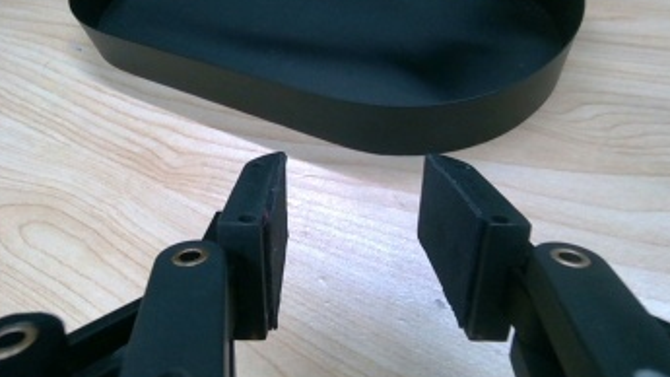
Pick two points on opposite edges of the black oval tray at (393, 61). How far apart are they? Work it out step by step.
Real size ≈ 25.1 cm
Edges: (96, 46), (568, 46)
Apparent size = 568 - 96 = 472 px
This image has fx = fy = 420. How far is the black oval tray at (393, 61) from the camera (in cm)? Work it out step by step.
Depth = focal length * real size / apparent size = 420 * 25.1 / 472 = 22.3 cm
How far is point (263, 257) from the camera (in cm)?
7.3
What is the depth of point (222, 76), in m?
0.20
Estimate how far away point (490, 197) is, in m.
0.08
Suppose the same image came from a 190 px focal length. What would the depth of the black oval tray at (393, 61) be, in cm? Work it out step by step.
Depth = focal length * real size / apparent size = 190 * 25.1 / 472 = 10.1 cm
